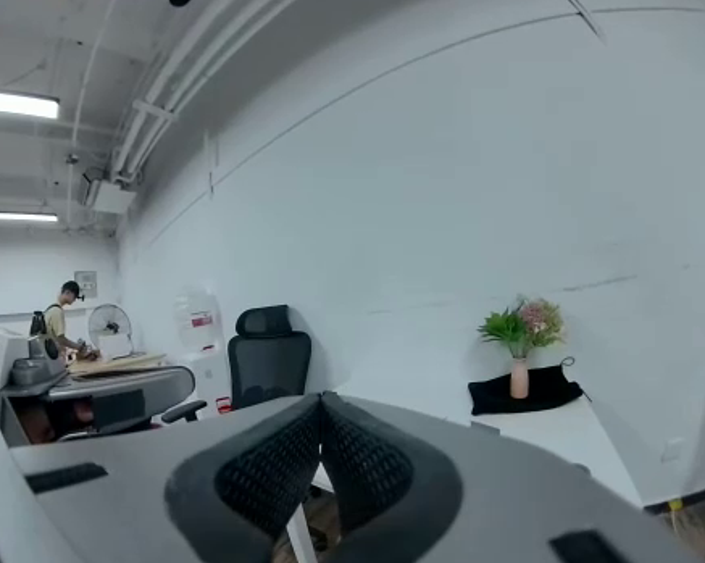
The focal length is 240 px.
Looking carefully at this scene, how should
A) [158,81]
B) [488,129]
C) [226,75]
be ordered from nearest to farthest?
1. [488,129]
2. [158,81]
3. [226,75]

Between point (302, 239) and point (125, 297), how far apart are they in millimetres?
4520

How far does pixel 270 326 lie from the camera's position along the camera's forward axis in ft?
4.06

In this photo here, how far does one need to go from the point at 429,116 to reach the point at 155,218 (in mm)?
3149

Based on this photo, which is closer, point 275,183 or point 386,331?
point 386,331

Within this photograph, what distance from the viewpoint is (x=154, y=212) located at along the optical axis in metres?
2.45

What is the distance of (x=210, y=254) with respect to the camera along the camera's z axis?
66.95 inches

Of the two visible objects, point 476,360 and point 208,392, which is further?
point 208,392

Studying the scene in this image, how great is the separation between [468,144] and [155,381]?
42.36 inches

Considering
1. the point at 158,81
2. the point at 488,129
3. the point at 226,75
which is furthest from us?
the point at 226,75

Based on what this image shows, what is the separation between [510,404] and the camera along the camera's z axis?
624 millimetres

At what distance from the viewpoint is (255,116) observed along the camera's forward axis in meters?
1.42

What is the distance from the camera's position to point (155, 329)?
8.131 feet

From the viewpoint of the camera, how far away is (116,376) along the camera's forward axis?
0.343 feet

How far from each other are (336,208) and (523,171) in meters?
0.78

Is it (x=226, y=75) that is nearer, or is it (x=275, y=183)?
(x=275, y=183)

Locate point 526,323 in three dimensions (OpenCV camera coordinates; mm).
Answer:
(505, 122, 636)

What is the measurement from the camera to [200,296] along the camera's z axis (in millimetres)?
1625

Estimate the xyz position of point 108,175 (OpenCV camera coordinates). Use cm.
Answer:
(-295.1, -130.8, 198.5)

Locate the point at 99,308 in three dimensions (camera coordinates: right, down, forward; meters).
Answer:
(-3.909, 0.470, 2.641)

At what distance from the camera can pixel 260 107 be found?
4.575ft

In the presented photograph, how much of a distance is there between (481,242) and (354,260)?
0.52 meters

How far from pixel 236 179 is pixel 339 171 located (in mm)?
879
